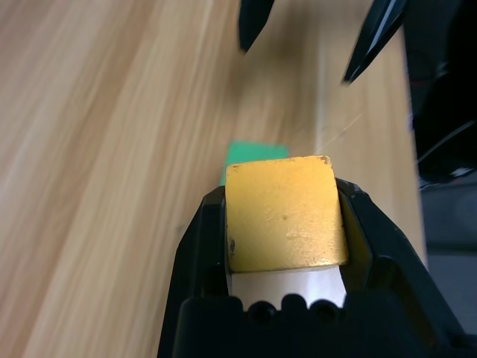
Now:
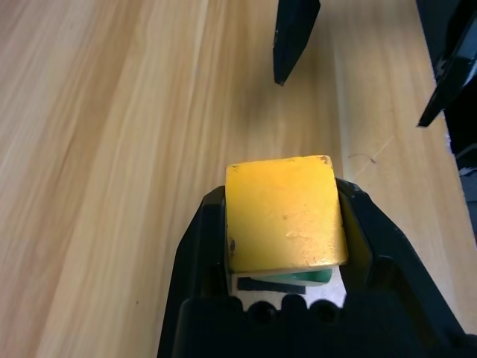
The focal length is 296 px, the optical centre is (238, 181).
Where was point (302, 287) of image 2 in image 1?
hidden
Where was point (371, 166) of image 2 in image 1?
[340, 137]
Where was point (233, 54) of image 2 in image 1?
[231, 39]
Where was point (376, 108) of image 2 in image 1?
[350, 89]
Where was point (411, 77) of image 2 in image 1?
[384, 64]
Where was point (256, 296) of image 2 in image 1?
hidden
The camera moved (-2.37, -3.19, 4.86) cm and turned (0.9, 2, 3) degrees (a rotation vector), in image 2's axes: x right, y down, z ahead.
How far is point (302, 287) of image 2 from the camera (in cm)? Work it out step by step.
Match in image 1: hidden, so can't triangulate
Depth by eye ≈ 21.2 cm
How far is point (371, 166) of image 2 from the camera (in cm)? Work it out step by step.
Match in image 1: (340, 137)
Lens distortion: small
Without the rotation = (340, 137) rotated by (-0.9, -2, -3) degrees = (326, 137)
Disparity in x = 326 − 371 = -45 px
Pixels from centre = 326 − 238 = 88 px
Depth = (focal length × move right − pixels from centre × move ahead) / disparity = (296 × (-2.37) − 88 × 4.86) / (-45) = (-701.52 − 427.68) / (-45) = -1129.2 / (-45) = 25.1 cm
